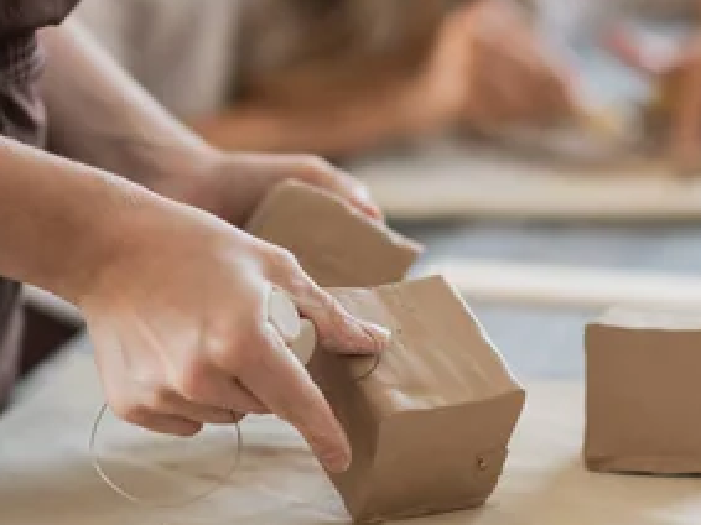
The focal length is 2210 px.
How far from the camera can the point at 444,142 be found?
6.99 ft

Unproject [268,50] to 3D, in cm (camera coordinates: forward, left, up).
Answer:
(216, 8, 21)

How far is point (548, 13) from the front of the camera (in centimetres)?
252

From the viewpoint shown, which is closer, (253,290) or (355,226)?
(253,290)

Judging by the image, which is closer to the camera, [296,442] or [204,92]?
[296,442]

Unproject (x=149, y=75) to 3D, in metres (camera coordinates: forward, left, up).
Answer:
(2.12, 0.19, 0.18)

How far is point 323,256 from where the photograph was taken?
125cm

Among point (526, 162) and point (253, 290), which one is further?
point (526, 162)

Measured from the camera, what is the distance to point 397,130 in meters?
2.09

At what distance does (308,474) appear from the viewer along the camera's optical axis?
1.18 metres

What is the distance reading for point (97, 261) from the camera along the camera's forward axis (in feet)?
3.38

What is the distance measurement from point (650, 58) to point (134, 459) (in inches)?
40.6

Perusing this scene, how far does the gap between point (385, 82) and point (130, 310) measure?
112 cm

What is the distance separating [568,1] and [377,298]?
4.94 ft

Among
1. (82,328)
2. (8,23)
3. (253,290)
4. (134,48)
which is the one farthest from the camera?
(134,48)

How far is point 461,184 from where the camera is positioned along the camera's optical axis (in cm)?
196

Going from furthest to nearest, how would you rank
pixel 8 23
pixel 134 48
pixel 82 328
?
pixel 134 48, pixel 82 328, pixel 8 23

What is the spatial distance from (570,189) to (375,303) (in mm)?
840

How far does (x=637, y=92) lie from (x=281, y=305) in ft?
4.21

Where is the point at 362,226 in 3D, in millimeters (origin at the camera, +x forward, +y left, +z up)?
(1255, -7, 20)

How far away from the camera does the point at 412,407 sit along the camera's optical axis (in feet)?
3.48

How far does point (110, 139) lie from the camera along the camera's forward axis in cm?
139

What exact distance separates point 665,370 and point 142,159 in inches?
15.6
